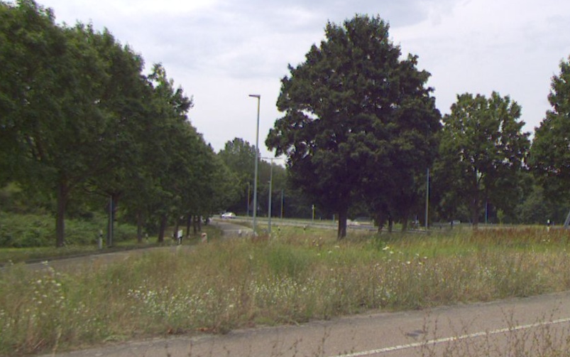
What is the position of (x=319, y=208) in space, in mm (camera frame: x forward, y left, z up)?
(49820, -2524, -2022)

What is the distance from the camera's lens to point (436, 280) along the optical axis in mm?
9925

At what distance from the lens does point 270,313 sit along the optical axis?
7957 millimetres

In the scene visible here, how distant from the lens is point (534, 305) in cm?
917

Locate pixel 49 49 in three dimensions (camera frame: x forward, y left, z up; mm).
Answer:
(30493, 9689, 5104)

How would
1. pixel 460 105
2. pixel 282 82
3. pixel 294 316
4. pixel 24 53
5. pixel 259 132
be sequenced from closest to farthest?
pixel 294 316
pixel 24 53
pixel 259 132
pixel 282 82
pixel 460 105

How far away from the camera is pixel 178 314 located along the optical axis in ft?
23.7

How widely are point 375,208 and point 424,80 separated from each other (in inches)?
982

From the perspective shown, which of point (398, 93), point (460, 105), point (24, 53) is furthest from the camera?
point (460, 105)

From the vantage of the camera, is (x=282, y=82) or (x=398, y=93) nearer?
(x=398, y=93)

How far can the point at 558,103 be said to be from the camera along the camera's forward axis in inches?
2152

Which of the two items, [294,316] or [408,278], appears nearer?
[294,316]

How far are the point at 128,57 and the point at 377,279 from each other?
114 ft

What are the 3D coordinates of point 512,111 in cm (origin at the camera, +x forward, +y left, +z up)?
(5827, -1930, 545)

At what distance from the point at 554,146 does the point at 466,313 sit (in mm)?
45807

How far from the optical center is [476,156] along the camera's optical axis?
60.4 metres

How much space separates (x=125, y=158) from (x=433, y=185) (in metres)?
26.1

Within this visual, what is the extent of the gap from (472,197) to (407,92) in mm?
17150

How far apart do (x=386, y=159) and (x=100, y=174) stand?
68.3 feet

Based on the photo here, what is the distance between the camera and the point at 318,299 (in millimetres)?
7967

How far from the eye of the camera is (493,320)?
26.4 ft

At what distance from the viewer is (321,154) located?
43.6m

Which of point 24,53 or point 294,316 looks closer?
point 294,316
